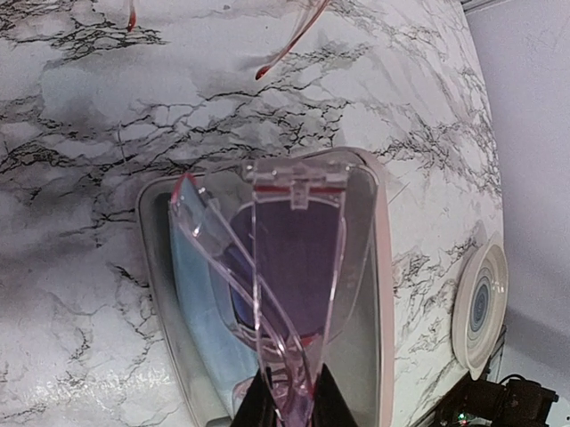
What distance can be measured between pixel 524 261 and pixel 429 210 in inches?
14.54

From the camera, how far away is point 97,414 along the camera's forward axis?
4.81 inches

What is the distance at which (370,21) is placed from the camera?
0.850ft

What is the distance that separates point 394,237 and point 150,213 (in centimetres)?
20.4

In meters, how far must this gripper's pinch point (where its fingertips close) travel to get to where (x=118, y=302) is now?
0.10

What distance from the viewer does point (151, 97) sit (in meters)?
0.15

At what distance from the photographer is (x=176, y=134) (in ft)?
0.52

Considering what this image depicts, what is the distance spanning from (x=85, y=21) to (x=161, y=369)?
0.21m

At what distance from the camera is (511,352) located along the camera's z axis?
494 millimetres

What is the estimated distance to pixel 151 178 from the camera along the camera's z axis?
0.15m

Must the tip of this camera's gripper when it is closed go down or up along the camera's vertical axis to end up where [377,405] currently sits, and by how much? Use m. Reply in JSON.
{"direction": "down", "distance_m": 0.042}

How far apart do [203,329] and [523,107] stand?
0.66 meters

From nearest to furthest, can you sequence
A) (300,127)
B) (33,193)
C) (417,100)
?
(33,193) < (300,127) < (417,100)

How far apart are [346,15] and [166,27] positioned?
17.5 cm

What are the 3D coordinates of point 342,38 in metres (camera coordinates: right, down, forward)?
(0.046, -0.162, 0.234)

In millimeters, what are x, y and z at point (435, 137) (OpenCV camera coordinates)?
(170, -96, 315)

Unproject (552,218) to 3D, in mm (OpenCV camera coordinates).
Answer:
(496, -2, 421)

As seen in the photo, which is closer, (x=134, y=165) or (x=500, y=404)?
(x=134, y=165)

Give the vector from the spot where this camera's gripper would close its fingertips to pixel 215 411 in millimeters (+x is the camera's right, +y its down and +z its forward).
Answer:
(-49, 70, 70)

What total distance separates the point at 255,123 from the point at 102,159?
9.6 centimetres

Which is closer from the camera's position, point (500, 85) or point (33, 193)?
point (33, 193)

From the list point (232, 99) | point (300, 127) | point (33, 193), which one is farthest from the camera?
point (300, 127)

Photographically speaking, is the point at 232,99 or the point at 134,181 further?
the point at 232,99

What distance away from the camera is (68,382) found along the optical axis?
0.12 meters

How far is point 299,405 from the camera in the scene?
0.07 metres

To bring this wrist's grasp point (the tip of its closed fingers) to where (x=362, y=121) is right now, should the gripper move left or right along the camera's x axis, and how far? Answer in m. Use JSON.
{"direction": "right", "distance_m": 0.061}

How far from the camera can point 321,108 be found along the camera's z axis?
0.711 ft
